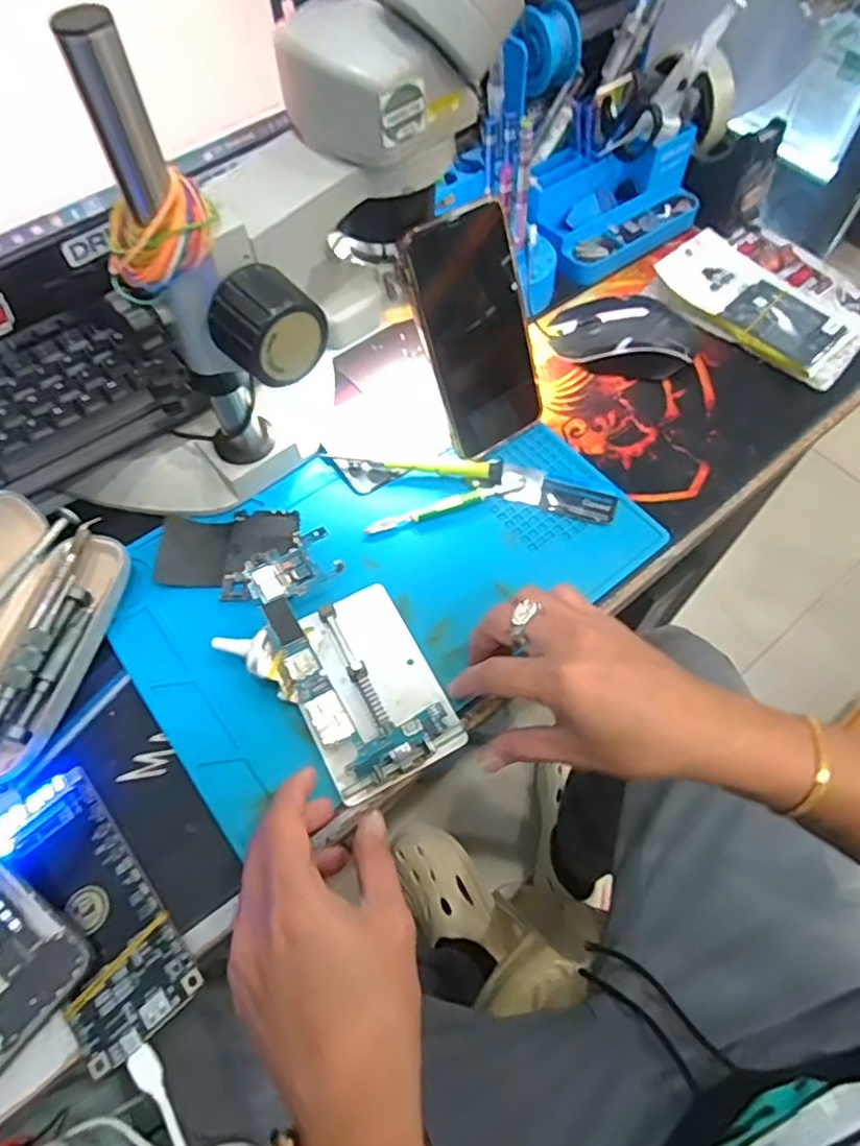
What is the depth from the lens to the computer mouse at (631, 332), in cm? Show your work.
Edges: (546, 337), (700, 337)
True size across the line of sight ≈ 12.4 cm
Size in the image = 700 − 546 = 154 px
Focal length ≈ 650 px
Distance from the camera = focal length × true size / size in the image = 650 × 12.4 / 154 = 52.3 cm
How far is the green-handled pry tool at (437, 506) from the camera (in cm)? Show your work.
Edges: (365, 532), (527, 482)
True size across the line of sight ≈ 12.1 cm
Size in the image = √((527 − 365)² + (532 − 482)²) = 170 px
Distance from the camera = focal length × true size / size in the image = 650 × 12.1 / 170 = 46.3 cm
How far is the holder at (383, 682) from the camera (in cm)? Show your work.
Edges: (316, 611), (408, 777)
True size across the line of sight ≈ 11.5 cm
Size in the image = √((408 − 316)² + (777 − 611)²) = 190 px
Distance from the camera = focal length × true size / size in the image = 650 × 11.5 / 190 = 39.3 cm
